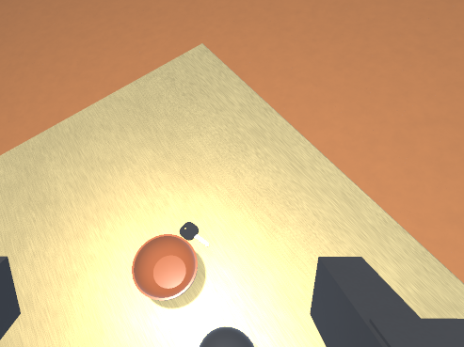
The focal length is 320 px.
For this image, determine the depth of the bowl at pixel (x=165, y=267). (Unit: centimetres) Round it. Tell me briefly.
Looks like 48 centimetres.

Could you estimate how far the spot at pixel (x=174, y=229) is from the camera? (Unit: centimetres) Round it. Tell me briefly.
Looks like 51 centimetres.

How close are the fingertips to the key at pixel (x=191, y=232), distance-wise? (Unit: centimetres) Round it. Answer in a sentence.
I estimate 40 centimetres.

